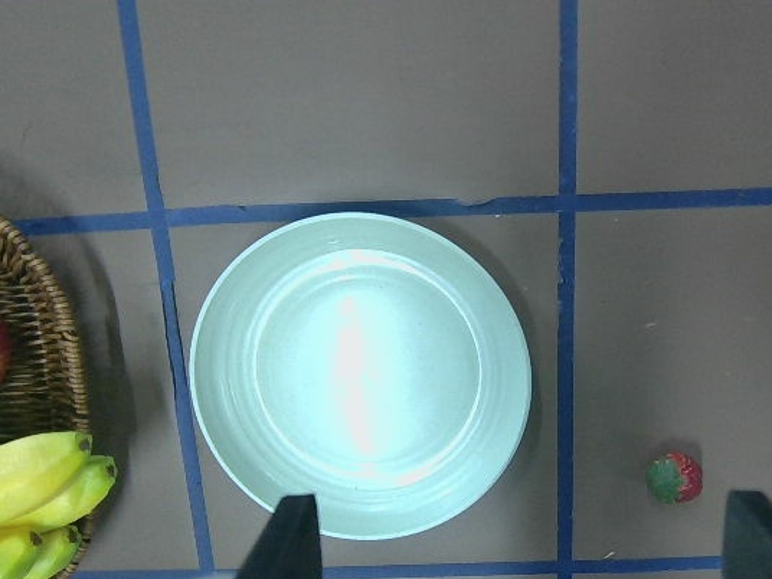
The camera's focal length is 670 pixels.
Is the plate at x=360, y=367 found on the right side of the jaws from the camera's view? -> no
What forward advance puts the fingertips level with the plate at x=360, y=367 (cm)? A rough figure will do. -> Roughly 25cm ahead of the tips.
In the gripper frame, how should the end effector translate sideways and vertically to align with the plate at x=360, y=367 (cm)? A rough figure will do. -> It's 8cm left and 3cm down in the gripper's frame.
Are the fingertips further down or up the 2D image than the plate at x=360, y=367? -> In the 2D image, the fingertips appear further down.
